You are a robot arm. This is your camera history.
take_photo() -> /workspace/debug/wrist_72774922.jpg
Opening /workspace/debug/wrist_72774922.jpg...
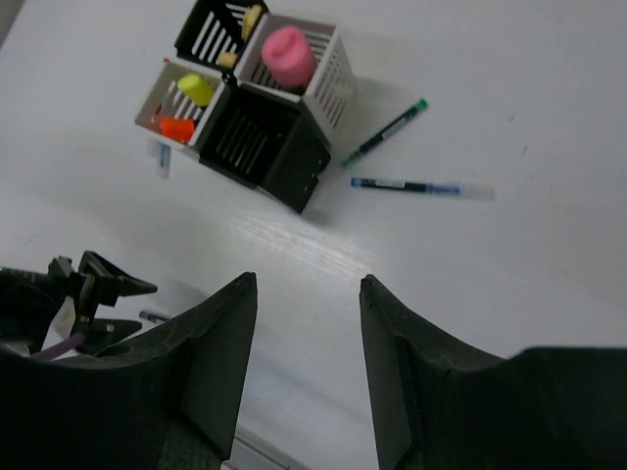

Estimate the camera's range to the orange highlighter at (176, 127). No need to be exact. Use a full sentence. In this image, the depth of the orange highlighter at (176, 127) is roughly 410 millimeters.
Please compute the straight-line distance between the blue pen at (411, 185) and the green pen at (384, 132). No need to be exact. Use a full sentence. The straight-line distance between the blue pen at (411, 185) and the green pen at (384, 132) is 68 millimeters.
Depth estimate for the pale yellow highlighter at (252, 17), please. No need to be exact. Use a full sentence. The range from the camera to the pale yellow highlighter at (252, 17) is 375 millimeters.
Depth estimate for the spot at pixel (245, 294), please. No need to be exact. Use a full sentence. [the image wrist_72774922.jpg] Seen from the camera, the spot at pixel (245, 294) lies at a depth of 129 millimeters.
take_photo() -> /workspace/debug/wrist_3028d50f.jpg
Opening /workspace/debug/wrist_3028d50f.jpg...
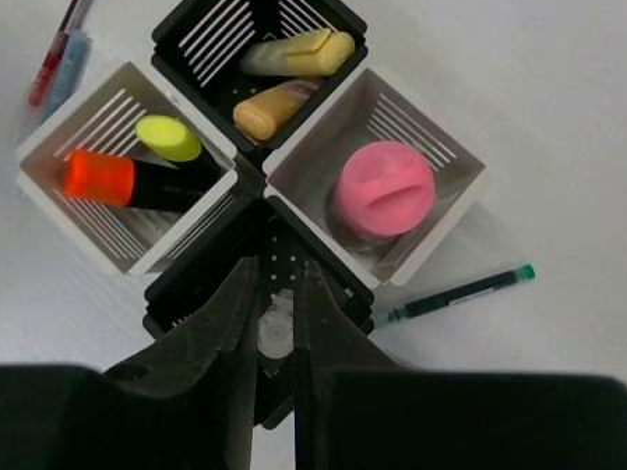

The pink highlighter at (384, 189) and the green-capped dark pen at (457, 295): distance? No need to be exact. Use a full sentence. The pink highlighter at (384, 189) and the green-capped dark pen at (457, 295) sit about 153 millimeters from each other.
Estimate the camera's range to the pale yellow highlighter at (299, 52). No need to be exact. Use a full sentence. The pale yellow highlighter at (299, 52) lies at roughly 278 millimeters from the camera.
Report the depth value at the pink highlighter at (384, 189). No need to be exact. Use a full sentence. From the lens, the pink highlighter at (384, 189) is about 227 millimeters away.
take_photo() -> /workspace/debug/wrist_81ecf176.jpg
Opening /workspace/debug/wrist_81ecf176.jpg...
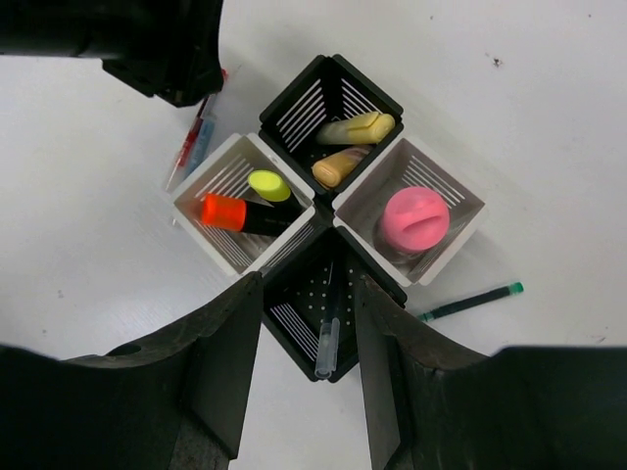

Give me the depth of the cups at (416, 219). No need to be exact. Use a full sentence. In camera coordinates, the cups at (416, 219) have a depth of 235 millimeters.
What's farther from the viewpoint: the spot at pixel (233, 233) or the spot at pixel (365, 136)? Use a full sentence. Comparing how far the spot at pixel (233, 233) and the spot at pixel (365, 136) are from the camera, the farther is the spot at pixel (233, 233).
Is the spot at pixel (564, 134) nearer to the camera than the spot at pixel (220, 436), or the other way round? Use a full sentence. The nearer to the camera, of the spot at pixel (220, 436) and the spot at pixel (564, 134), is the spot at pixel (220, 436).
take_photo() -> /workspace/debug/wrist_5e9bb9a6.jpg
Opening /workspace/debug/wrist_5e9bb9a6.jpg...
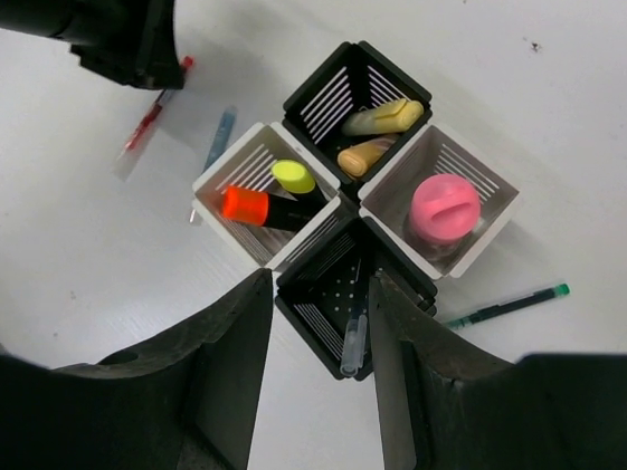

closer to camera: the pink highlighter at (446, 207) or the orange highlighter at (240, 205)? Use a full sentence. Comparing the pink highlighter at (446, 207) and the orange highlighter at (240, 205), the smaller distance from the camera belongs to the pink highlighter.
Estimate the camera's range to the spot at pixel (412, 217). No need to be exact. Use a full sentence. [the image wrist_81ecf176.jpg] Seen from the camera, the spot at pixel (412, 217) lies at a depth of 235 millimeters.
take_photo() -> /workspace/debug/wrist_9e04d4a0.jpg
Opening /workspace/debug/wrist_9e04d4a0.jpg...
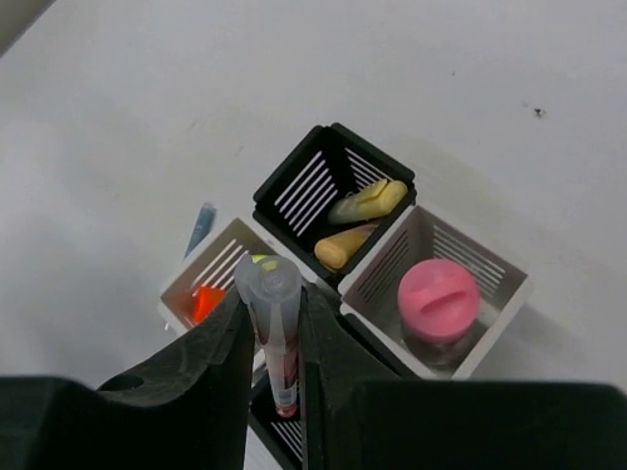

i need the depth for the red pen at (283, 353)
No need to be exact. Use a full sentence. The range from the camera to the red pen at (283, 353) is 142 millimeters.
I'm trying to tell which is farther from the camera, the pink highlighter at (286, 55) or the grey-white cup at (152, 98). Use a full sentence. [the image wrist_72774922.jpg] Of the pink highlighter at (286, 55) and the grey-white cup at (152, 98), the more remote from the camera is the grey-white cup.
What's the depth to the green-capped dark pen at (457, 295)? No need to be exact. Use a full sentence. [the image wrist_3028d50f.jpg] Relative to the camera, the green-capped dark pen at (457, 295) sits at a depth of 354 millimeters.
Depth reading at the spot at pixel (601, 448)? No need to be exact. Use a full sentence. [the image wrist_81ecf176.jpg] The estimated depth of the spot at pixel (601, 448) from the camera is 29 millimeters.
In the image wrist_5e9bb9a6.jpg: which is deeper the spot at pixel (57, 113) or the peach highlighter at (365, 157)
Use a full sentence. Of the spot at pixel (57, 113) and the peach highlighter at (365, 157), the one sitting further away is the spot at pixel (57, 113).
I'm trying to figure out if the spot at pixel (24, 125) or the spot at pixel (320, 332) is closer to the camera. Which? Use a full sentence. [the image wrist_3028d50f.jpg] Checking the spot at pixel (24, 125) against the spot at pixel (320, 332), the one with less depth is the spot at pixel (320, 332).
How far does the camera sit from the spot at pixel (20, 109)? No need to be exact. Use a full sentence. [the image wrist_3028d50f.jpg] From the lens, the spot at pixel (20, 109) is about 361 millimeters away.
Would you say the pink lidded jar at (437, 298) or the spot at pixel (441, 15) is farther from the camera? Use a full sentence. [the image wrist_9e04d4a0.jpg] Of the pink lidded jar at (437, 298) and the spot at pixel (441, 15), the one with the larger depth is the spot at pixel (441, 15).
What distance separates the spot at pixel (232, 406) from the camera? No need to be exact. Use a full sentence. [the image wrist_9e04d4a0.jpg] The scene depth at the spot at pixel (232, 406) is 92 millimeters.
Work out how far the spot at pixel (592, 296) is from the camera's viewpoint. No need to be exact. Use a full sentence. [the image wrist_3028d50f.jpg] The range from the camera to the spot at pixel (592, 296) is 360 millimeters.
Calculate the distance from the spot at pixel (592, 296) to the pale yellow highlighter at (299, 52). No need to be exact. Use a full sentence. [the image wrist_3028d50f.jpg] From the spot at pixel (592, 296) to the pale yellow highlighter at (299, 52) it is 245 millimeters.
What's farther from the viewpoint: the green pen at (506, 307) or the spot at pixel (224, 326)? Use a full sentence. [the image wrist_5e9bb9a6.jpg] Of the two, the green pen at (506, 307) and the spot at pixel (224, 326), the farther is the green pen at (506, 307).
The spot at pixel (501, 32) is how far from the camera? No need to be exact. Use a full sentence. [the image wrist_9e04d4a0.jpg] From the lens, the spot at pixel (501, 32) is about 449 millimeters away.
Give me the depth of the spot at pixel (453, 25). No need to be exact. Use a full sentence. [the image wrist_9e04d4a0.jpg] The spot at pixel (453, 25) has a depth from the camera of 463 millimeters.
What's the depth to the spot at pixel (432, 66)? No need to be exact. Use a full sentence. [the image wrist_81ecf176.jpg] Measured from the camera, the spot at pixel (432, 66) is 386 millimeters away.
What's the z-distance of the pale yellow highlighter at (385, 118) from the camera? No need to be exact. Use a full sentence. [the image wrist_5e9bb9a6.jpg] The photo places the pale yellow highlighter at (385, 118) at a depth of 316 millimeters.
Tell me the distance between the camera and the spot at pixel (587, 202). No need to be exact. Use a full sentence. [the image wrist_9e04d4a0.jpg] Relative to the camera, the spot at pixel (587, 202) sits at a depth of 381 millimeters.
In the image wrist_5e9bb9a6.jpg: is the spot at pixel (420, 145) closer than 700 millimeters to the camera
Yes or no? yes
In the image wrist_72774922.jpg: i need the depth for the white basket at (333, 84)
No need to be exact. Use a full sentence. In camera coordinates, the white basket at (333, 84) has a depth of 377 millimeters.
